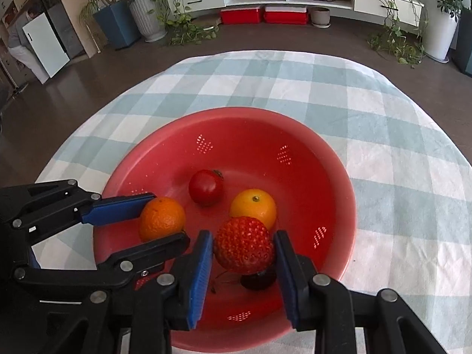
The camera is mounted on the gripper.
[INFO] width across the tomato at x=206, y=184 (inches): 1.3
[INFO] deeper object, the red bowl vs the strawberry: red bowl
[INFO] depth to the tomato at x=206, y=184 (inches): 8.0
